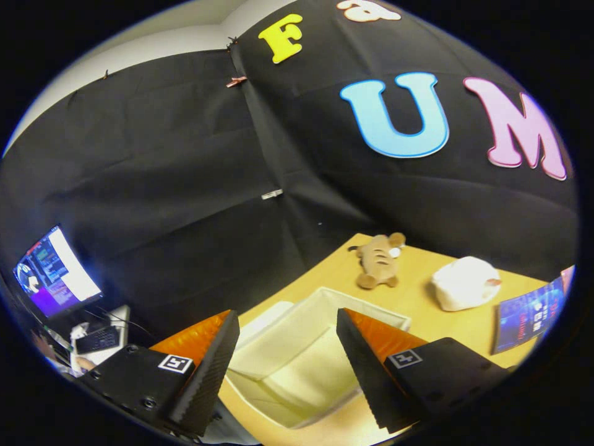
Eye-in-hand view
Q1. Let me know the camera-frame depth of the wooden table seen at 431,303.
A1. Roughly 40 centimetres.

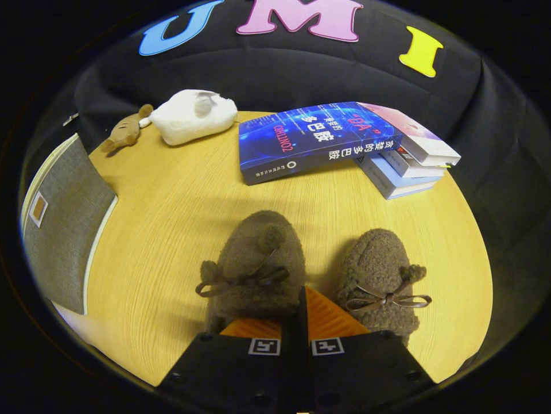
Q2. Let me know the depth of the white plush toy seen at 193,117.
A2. Roughly 30 centimetres.

